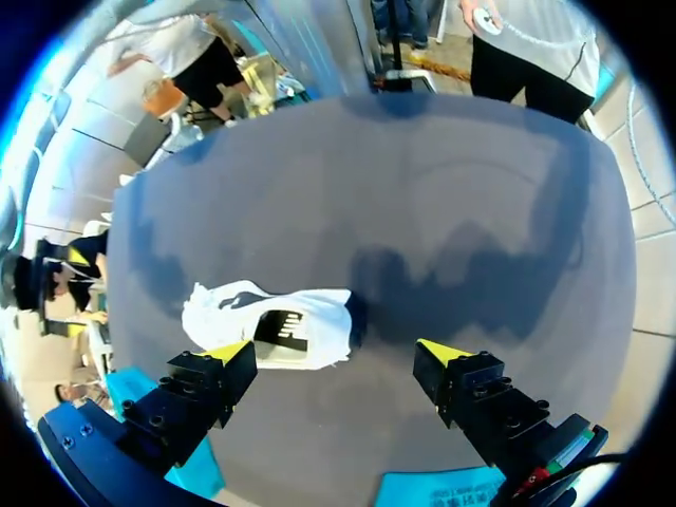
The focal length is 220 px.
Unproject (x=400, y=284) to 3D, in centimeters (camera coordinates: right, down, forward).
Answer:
(8.1, 3.3, 27.0)

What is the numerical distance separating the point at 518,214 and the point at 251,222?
0.403 m

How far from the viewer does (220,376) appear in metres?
0.064

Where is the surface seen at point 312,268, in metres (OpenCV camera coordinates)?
(-0.033, 0.014, 0.303)

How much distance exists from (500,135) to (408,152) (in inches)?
6.63

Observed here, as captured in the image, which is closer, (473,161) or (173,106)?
(473,161)

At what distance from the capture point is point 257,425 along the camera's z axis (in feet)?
1.003

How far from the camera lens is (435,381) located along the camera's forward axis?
7.9cm

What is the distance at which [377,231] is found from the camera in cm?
28.4

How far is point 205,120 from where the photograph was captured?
1.471 metres

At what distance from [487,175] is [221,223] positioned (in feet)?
1.424

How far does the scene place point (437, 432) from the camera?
230 millimetres

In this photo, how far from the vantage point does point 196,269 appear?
36.3 cm

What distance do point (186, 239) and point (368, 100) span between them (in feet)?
1.406

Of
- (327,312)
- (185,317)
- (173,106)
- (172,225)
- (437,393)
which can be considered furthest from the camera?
(173,106)

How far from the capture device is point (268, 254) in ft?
1.058

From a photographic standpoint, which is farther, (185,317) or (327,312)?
(185,317)

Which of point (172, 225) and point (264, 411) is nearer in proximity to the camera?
point (264, 411)

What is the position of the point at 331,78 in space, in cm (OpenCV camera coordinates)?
(-1.6, -54.8, 51.9)

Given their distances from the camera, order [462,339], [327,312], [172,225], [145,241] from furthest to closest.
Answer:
1. [145,241]
2. [172,225]
3. [462,339]
4. [327,312]

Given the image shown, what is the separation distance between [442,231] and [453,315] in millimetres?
107

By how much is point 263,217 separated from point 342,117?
20.7cm

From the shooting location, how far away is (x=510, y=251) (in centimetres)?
23.3
